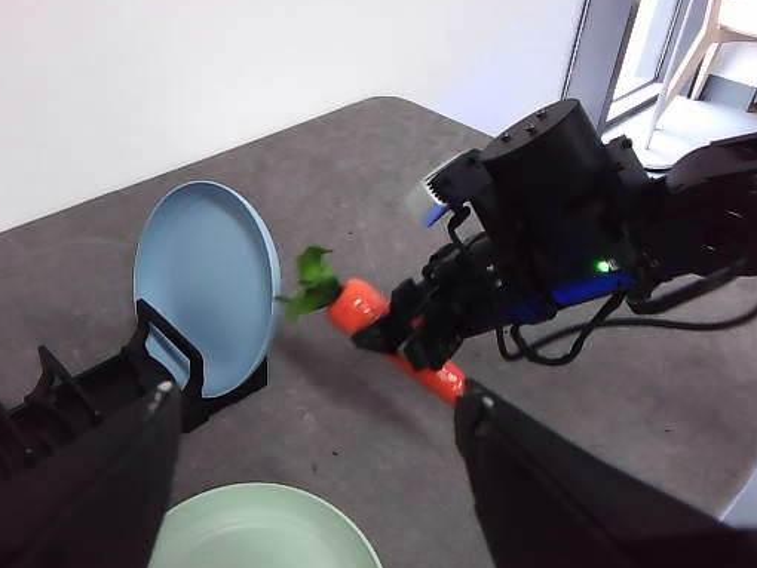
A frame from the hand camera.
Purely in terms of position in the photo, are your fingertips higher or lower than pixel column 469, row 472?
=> Higher.
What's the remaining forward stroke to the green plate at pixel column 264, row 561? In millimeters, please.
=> 292 millimeters.
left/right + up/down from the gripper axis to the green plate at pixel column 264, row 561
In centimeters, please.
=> Left by 4.2 centimeters / down by 32.1 centimeters.
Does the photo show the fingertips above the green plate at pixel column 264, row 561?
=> Yes.
